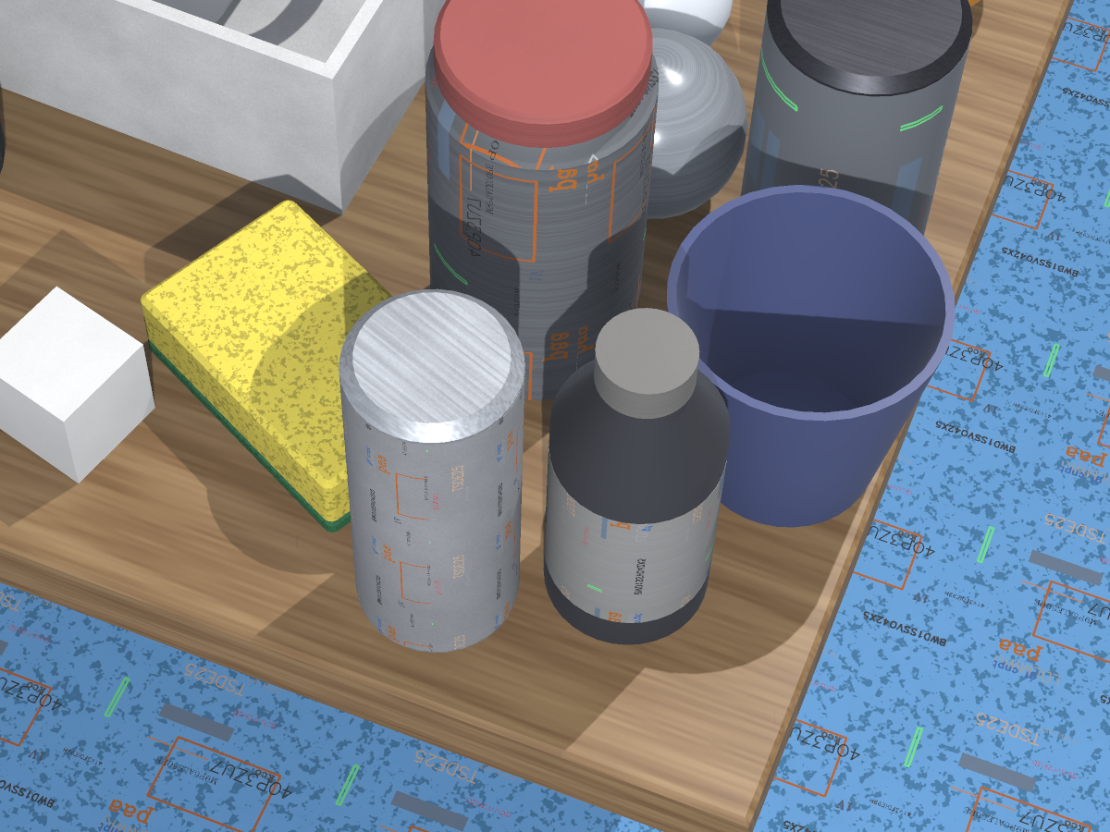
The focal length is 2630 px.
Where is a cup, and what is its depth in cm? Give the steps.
Location: (810, 341)
Opposite edges: (779, 187), (863, 492)
Size in the image = sqrt((863 - 779)**2 + (492 - 187)**2) = 316 px
Physical size ~ 10.5 cm
Depth = focal length * physical size / size in the image = 2630 * 10.5 / 316 = 87.4 cm
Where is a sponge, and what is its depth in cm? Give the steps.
Location: (270, 347)
Opposite edges: (226, 427), (377, 281)
Size in the image = sqrt((377 - 226)**2 + (427 - 281)**2) = 210 px
Physical size ~ 7.1 cm
Depth = focal length * physical size / size in the image = 2630 * 7.1 / 210 = 88.9 cm
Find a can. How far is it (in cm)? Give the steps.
Location: (434, 466)
Opposite edges: (347, 471), (522, 471)
Size in the image = 522 - 347 = 175 px
Physical size ~ 5.2 cm
Depth = focal length * physical size / size in the image = 2630 * 5.2 / 175 = 78.1 cm
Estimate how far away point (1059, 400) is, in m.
1.947
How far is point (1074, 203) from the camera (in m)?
2.048
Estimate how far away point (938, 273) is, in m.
0.825
